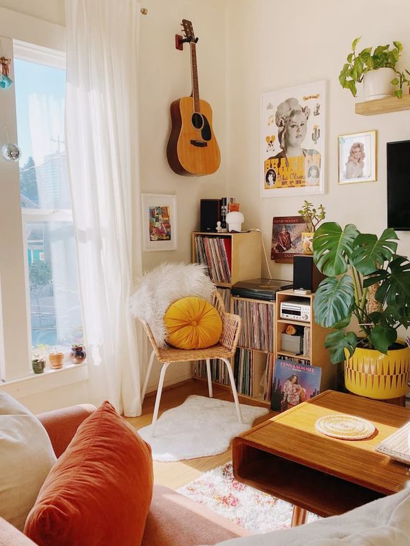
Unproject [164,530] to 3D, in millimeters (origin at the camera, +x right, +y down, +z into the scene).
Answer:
(-97, 624, 1243)

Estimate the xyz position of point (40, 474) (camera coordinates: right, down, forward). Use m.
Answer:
(-0.36, 0.44, 1.13)

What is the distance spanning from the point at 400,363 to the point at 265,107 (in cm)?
207

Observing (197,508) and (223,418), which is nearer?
(197,508)

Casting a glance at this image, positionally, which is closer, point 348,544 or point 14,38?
point 348,544

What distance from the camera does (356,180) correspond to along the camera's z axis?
3412 millimetres

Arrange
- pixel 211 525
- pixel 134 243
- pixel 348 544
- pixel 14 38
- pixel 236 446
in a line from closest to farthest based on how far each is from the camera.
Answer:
1. pixel 348 544
2. pixel 211 525
3. pixel 236 446
4. pixel 14 38
5. pixel 134 243

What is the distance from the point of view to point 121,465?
3.57ft

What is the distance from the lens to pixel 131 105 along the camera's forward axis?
3.23 metres

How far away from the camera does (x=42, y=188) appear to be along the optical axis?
3.05 m

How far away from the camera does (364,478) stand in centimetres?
151

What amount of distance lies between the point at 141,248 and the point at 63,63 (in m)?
1.20

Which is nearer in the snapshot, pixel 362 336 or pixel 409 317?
pixel 409 317

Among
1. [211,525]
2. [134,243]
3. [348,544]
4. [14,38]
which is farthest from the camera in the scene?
[134,243]

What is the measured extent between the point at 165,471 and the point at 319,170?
2.22m

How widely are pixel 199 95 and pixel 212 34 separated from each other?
1.72 ft

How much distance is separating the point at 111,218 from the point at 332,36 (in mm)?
1916

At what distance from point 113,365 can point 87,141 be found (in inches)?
53.1

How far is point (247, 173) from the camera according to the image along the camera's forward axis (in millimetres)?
4043

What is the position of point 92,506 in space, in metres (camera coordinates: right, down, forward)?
(-0.20, 0.42, 0.93)

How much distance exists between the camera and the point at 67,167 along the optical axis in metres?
3.00

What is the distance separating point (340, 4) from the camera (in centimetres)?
342

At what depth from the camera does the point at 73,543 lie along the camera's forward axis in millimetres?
867
